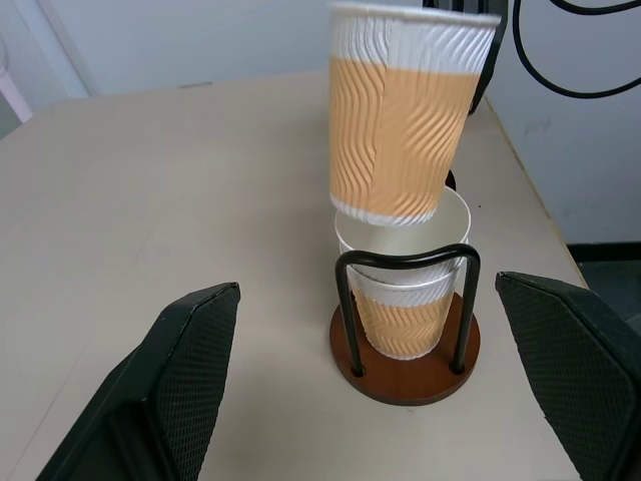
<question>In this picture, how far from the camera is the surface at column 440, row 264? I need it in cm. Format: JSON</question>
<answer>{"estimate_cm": 19.9}</answer>
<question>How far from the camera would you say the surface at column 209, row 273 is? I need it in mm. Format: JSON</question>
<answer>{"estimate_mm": 356}</answer>
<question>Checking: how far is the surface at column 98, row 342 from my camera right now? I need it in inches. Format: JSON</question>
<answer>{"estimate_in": 12.6}</answer>
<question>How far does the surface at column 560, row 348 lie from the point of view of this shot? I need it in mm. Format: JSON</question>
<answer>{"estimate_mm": 76}</answer>
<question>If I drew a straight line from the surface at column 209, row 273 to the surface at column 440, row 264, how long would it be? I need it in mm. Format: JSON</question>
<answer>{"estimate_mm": 225}</answer>
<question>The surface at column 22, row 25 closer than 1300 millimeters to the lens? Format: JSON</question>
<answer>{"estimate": true}</answer>
